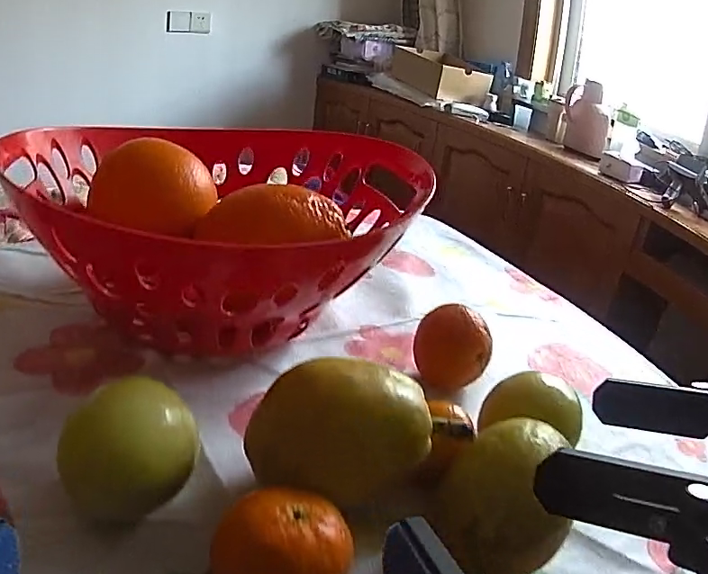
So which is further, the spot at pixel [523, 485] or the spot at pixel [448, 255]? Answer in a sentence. Between the spot at pixel [523, 485] and the spot at pixel [448, 255], the more distant from the lens is the spot at pixel [448, 255].
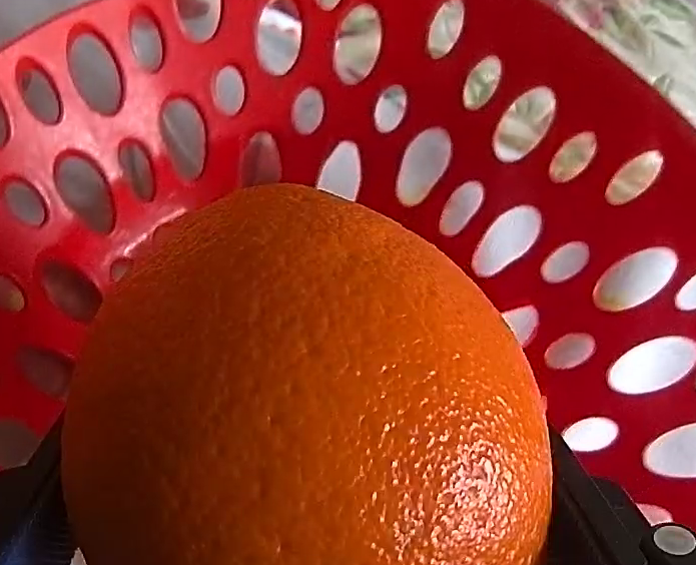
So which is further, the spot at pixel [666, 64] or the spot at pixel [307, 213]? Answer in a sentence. Between the spot at pixel [666, 64] and the spot at pixel [307, 213], the more distant from the lens is the spot at pixel [666, 64].
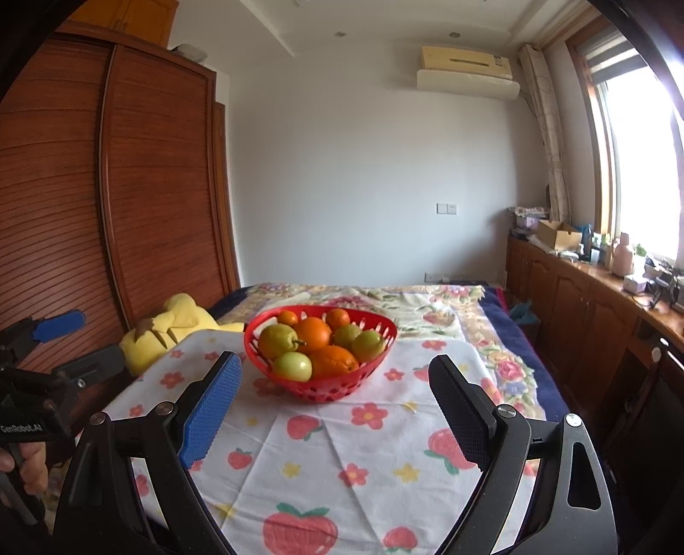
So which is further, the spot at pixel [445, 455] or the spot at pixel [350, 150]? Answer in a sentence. Between the spot at pixel [445, 455] and the spot at pixel [350, 150], the more distant from the lens is the spot at pixel [350, 150].
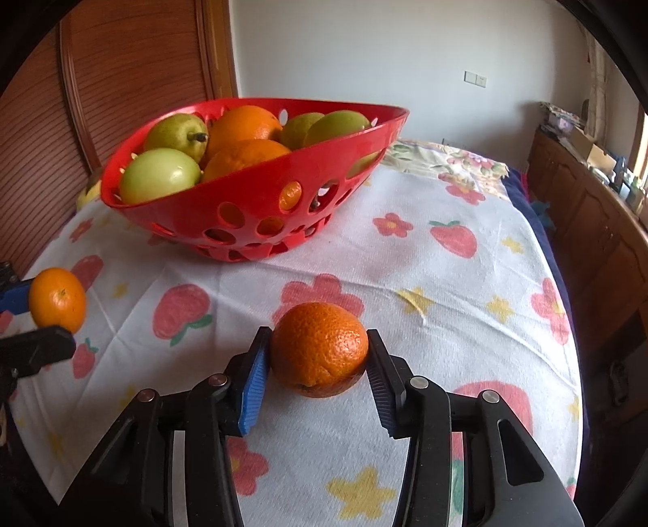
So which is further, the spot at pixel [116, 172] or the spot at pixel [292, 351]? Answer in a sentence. Between the spot at pixel [116, 172] and the spot at pixel [292, 351], the more distant from the lens is the spot at pixel [116, 172].
